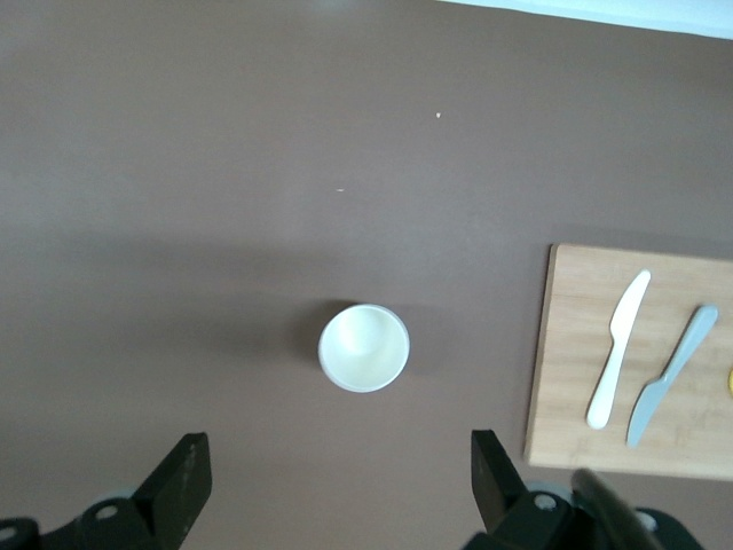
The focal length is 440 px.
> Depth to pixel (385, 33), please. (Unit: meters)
0.446
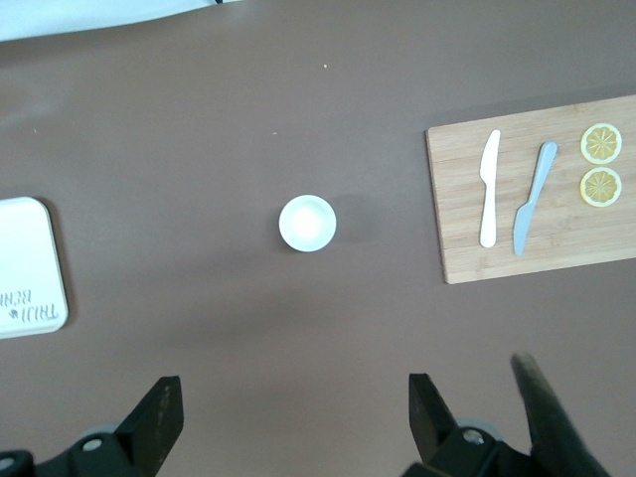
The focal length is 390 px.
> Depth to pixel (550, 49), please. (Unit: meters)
0.561
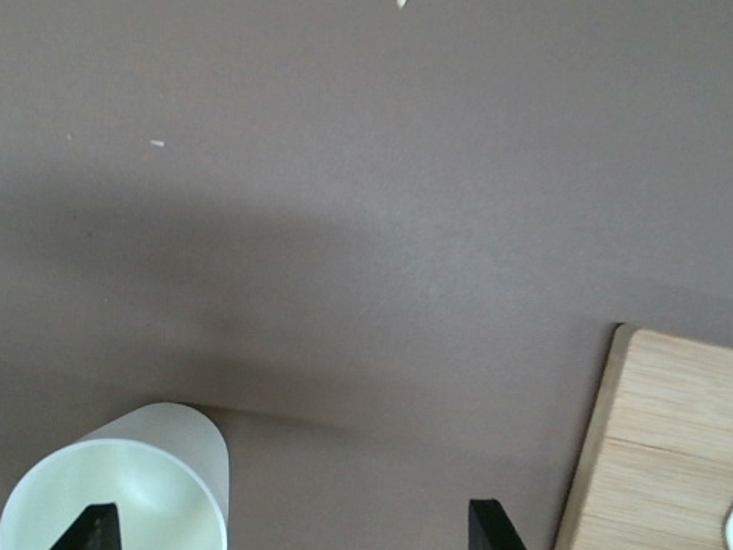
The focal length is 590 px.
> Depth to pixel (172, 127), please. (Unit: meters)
0.259
